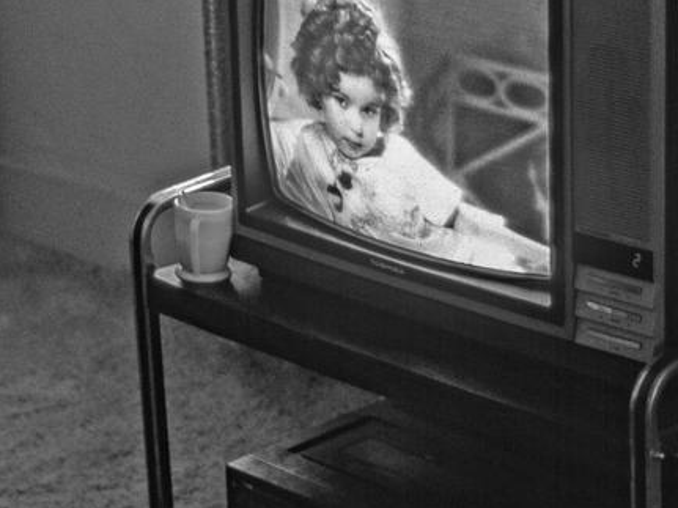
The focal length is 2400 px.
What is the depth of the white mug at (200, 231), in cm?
293.4
